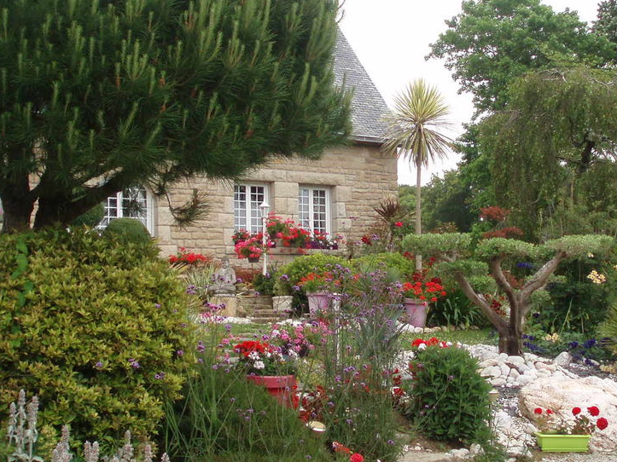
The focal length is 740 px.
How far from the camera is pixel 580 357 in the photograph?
7932 millimetres

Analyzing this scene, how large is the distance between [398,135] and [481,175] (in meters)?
9.16

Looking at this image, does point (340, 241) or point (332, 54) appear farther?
point (340, 241)

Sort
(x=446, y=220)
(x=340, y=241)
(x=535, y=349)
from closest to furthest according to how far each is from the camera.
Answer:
(x=535, y=349), (x=340, y=241), (x=446, y=220)

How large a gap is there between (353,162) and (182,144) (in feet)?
38.7

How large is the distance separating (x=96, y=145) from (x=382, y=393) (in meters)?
2.32

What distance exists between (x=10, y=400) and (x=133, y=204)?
1978 mm

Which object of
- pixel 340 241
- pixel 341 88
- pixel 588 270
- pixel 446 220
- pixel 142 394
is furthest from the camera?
pixel 446 220

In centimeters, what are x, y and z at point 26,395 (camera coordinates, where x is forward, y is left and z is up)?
(378, 139, -82)

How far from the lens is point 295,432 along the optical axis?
4391mm

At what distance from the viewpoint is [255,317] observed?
37.6ft

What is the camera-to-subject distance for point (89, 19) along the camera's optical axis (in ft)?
13.0

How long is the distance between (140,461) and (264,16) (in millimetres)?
2603

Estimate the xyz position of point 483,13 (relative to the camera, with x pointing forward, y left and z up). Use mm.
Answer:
(25374, -6037, 7527)

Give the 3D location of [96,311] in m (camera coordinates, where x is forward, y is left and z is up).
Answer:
(3.94, 1.09, -0.42)

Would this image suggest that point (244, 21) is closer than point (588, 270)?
Yes

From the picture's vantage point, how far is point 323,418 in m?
4.92

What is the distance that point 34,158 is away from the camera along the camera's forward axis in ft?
13.3

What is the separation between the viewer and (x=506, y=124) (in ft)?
52.6

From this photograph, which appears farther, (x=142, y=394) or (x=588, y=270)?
(x=588, y=270)

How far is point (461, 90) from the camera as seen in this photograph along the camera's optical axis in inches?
1013

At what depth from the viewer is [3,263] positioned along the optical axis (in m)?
4.12

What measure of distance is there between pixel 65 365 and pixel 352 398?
1813 mm
